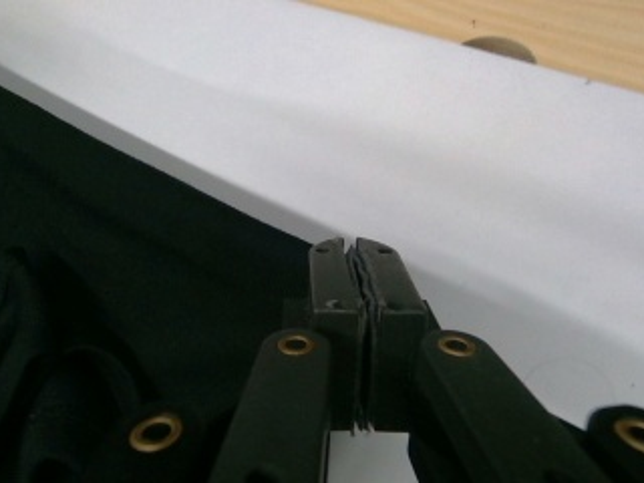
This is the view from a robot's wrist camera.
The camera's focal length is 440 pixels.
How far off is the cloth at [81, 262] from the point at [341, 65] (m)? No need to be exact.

0.17 meters

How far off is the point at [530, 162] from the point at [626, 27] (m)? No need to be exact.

0.13 meters

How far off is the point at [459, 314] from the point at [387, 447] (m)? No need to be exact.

0.06 meters

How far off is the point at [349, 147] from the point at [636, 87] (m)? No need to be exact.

0.16 meters

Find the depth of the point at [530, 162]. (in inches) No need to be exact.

8 inches

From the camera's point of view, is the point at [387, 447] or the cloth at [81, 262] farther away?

The cloth at [81, 262]

